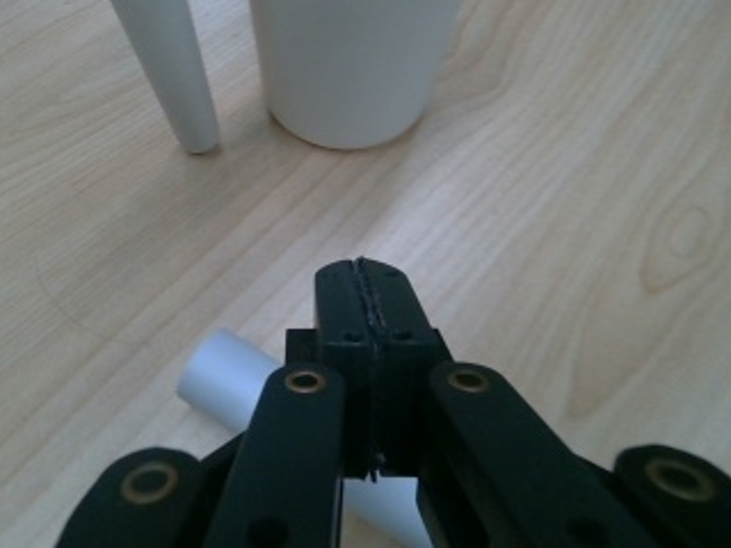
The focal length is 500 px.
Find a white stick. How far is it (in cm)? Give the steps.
Position in the image: (177, 76)
Endpoints: (149, 81), (200, 56)
Size in the image = √((200 − 149)² + (81 − 56)²) = 57 px
True size ≈ 1.9 cm
Distance = focal length × true size ÷ size in the image = 500 × 1.9 ÷ 57 = 16.7 cm
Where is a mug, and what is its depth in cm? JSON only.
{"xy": [348, 51], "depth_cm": 15.3}
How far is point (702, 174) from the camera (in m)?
0.195
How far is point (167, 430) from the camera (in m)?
0.159
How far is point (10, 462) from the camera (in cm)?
15.6
